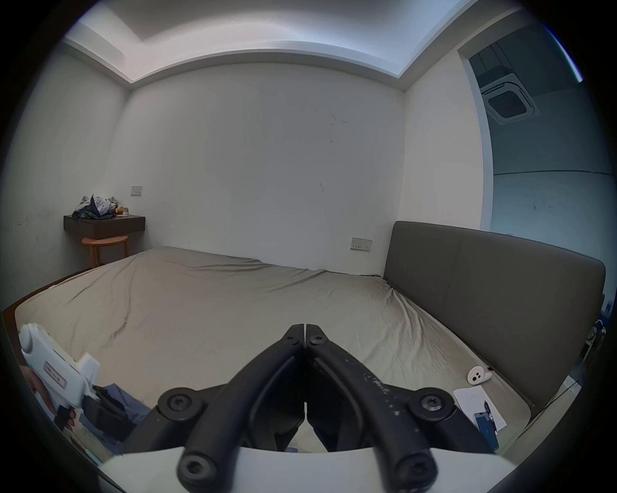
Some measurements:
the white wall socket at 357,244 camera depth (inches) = 57.4
